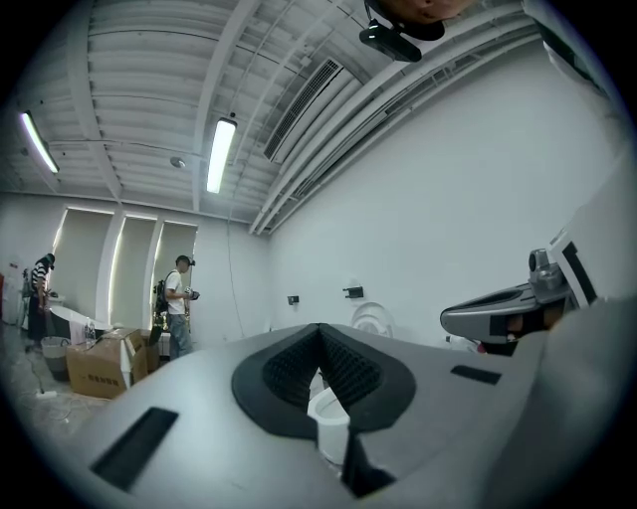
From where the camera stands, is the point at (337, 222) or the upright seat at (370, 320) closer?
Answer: the upright seat at (370, 320)
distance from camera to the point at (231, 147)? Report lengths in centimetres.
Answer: 153.7 cm
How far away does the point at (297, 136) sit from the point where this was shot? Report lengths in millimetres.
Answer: 1417 mm
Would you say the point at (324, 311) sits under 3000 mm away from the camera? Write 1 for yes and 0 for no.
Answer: 1
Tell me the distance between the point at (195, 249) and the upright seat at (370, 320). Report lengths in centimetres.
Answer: 306.5 cm
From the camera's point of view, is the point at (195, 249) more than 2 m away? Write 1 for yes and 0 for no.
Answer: 1
